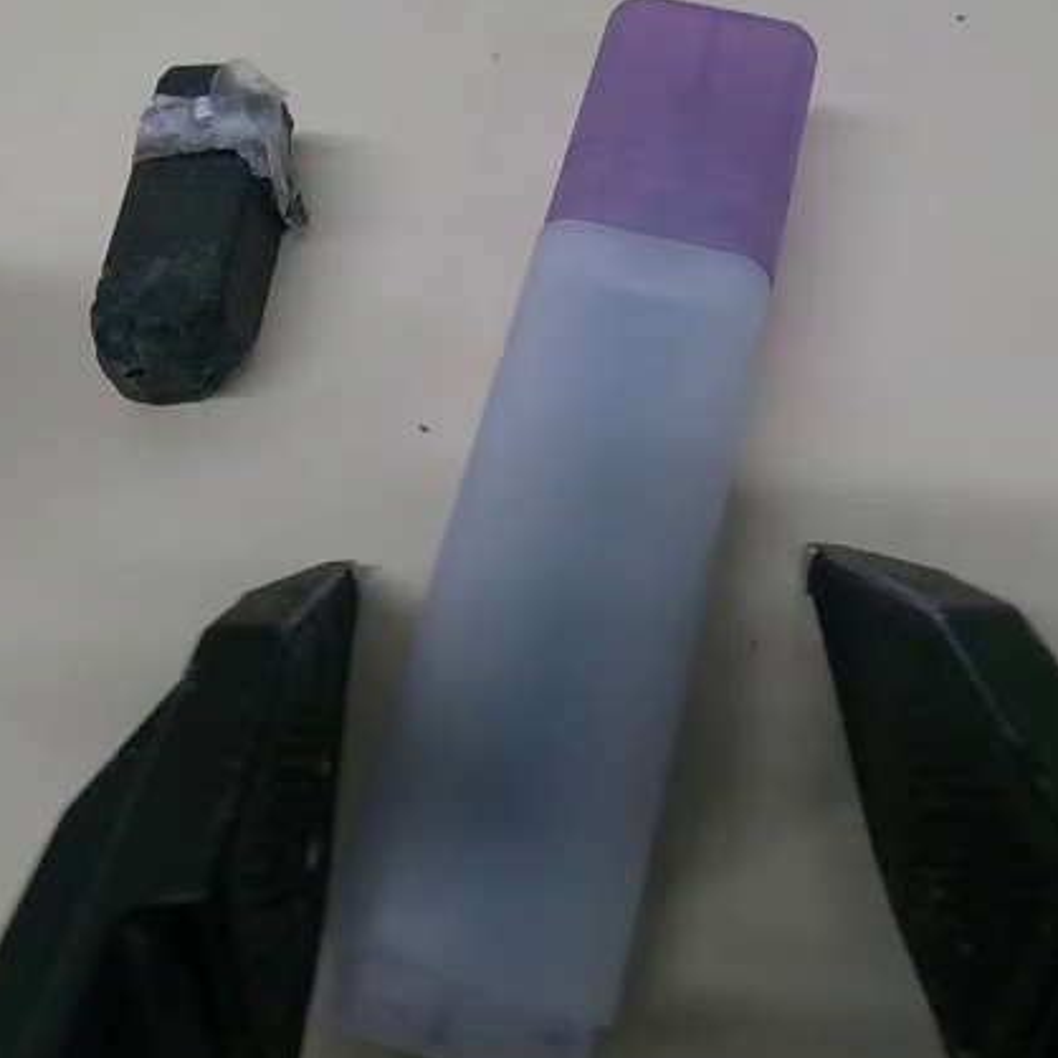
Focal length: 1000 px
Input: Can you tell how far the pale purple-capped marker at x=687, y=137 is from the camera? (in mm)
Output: About 109 millimeters from the camera.
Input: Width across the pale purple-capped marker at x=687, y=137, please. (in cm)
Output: Around 2.5 centimeters across.
